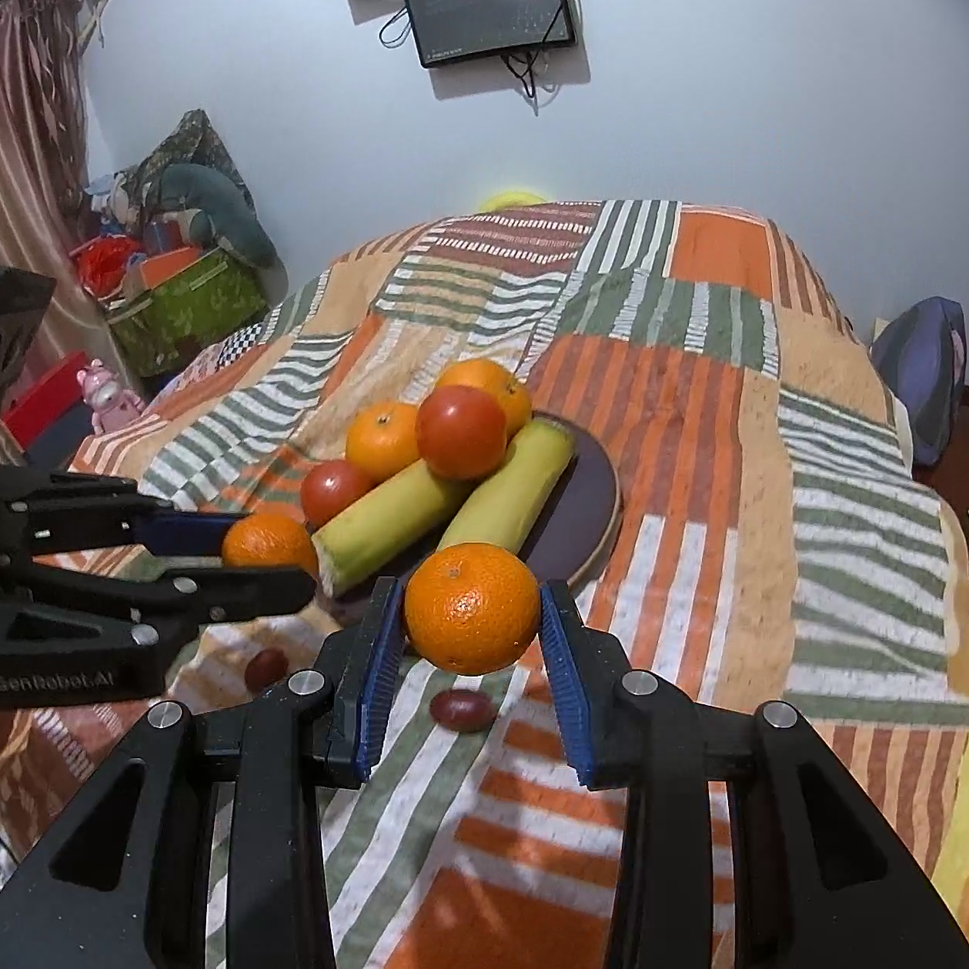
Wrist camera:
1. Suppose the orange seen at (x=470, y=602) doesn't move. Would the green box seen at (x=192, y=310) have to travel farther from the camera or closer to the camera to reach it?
closer
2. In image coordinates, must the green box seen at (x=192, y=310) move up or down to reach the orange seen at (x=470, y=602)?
down
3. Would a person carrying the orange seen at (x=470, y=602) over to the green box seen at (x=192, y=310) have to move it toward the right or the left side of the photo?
left
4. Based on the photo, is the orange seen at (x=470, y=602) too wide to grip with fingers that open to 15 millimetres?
yes
